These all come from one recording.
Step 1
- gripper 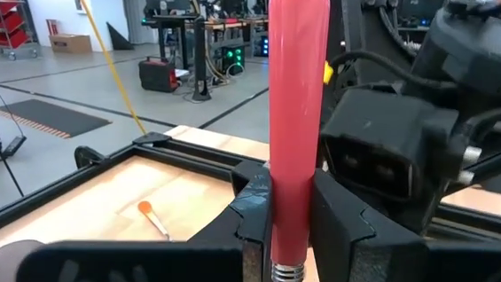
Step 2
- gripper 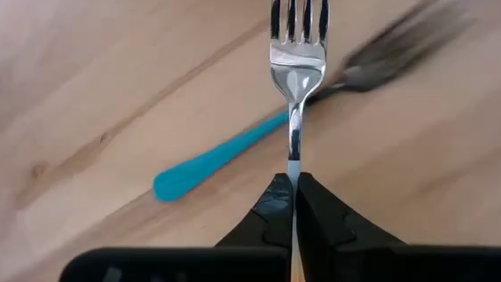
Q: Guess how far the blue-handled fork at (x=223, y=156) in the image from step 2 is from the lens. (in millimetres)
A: ~173 mm
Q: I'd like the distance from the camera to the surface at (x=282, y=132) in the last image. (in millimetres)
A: ~164 mm
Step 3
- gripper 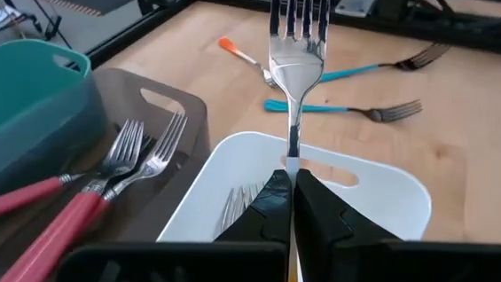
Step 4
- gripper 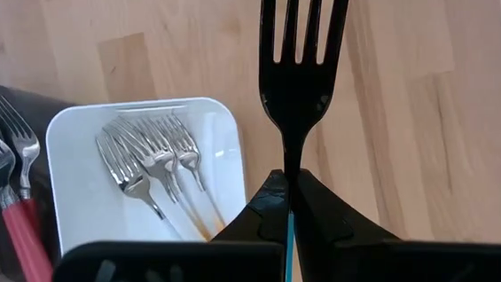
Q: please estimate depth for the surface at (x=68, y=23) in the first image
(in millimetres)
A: ~5623 mm
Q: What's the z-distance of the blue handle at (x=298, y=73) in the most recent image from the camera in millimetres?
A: ~99 mm
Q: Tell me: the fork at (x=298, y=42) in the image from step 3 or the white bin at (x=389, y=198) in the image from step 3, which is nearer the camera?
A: The fork
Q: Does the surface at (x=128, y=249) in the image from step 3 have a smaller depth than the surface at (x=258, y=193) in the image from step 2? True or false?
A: True
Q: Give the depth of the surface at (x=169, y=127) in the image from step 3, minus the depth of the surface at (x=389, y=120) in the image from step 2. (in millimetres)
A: 125 mm
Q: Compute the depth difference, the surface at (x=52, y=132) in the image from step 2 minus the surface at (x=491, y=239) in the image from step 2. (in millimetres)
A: ~72 mm
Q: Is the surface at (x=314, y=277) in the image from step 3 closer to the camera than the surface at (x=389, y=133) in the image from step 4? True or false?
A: True
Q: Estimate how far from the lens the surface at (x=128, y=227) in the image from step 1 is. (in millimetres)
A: ~425 mm
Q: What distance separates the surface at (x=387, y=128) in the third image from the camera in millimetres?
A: ~309 mm
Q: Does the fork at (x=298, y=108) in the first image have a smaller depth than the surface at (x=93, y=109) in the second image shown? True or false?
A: True
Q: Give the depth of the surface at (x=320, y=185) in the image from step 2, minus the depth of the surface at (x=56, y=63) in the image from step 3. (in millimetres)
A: -251 mm
